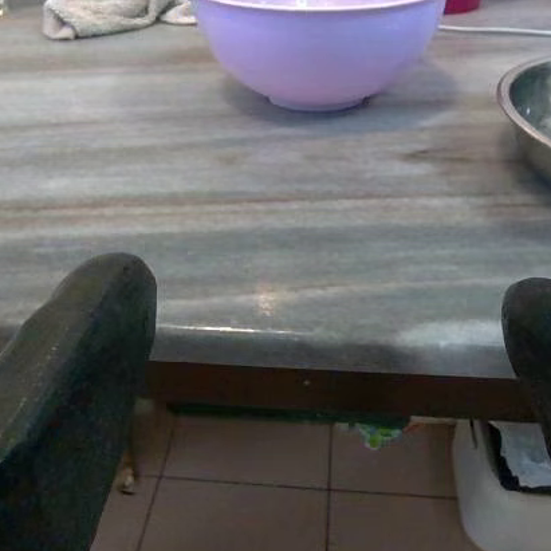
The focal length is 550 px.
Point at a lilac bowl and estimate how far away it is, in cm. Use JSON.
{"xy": [318, 24], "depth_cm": 23.7}
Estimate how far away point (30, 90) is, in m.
0.336
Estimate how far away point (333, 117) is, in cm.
29.3
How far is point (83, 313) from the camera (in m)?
0.075
